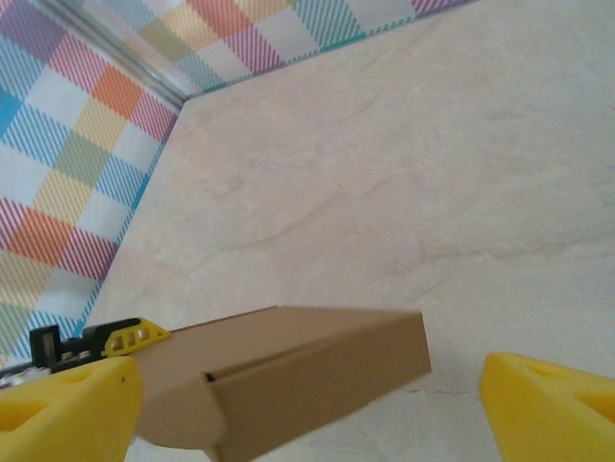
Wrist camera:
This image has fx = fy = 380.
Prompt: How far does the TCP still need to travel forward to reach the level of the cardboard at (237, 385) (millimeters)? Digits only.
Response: 56

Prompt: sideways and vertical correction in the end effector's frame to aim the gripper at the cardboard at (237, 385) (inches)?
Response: 1.2 left; 2.6 down

